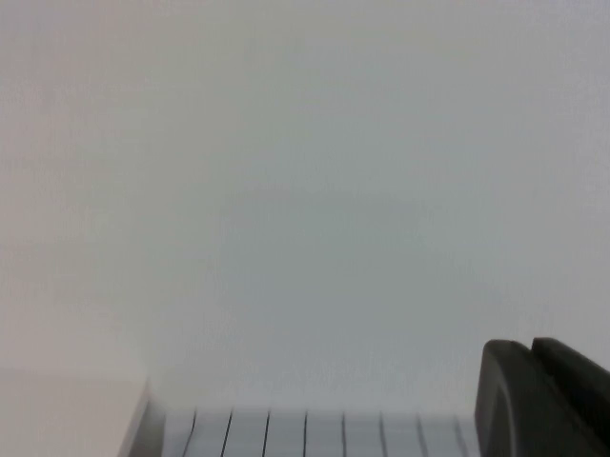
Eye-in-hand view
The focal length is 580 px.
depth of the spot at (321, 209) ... 0.67 meters
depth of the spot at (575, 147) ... 0.64 meters
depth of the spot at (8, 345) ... 0.72 meters
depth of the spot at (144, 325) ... 0.71 meters
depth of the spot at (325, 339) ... 0.71 meters
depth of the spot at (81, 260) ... 0.69 meters
